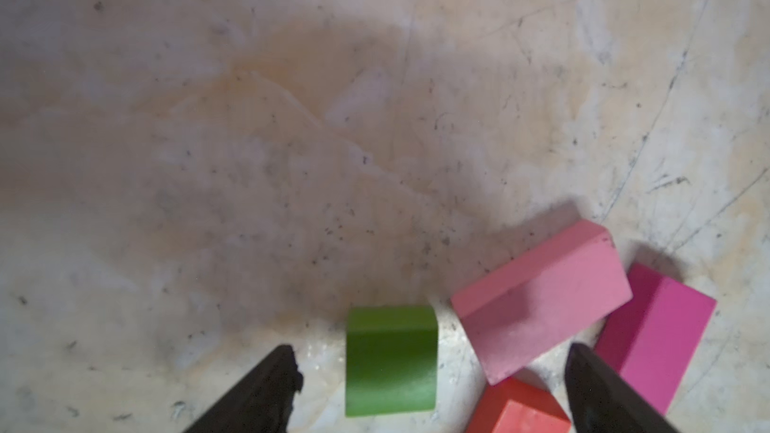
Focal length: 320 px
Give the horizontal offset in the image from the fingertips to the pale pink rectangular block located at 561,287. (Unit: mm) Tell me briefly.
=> 46 mm to the right, approximately.
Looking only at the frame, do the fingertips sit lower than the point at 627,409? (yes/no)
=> No.
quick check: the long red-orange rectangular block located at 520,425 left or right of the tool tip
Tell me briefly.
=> My answer: right.
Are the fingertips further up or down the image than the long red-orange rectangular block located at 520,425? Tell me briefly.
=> The fingertips are further up in the image.
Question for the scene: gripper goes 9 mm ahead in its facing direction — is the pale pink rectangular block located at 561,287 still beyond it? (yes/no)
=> yes
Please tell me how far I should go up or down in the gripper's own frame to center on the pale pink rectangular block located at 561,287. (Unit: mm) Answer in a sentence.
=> Go 8 mm up.
